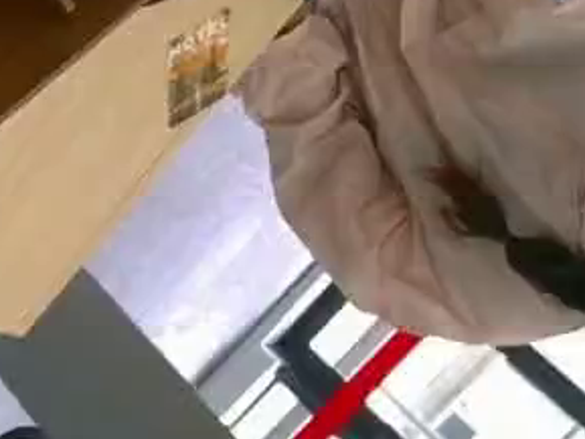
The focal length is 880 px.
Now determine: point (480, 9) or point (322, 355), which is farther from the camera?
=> point (322, 355)
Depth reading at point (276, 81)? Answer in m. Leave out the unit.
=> 0.989
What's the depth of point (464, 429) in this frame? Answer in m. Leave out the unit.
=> 3.695
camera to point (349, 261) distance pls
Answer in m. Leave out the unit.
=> 0.989
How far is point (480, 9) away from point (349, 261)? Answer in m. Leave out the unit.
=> 0.291
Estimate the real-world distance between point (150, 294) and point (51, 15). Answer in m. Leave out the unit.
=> 2.693
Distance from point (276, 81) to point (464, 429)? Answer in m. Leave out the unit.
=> 2.976
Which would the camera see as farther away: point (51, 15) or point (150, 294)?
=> point (150, 294)
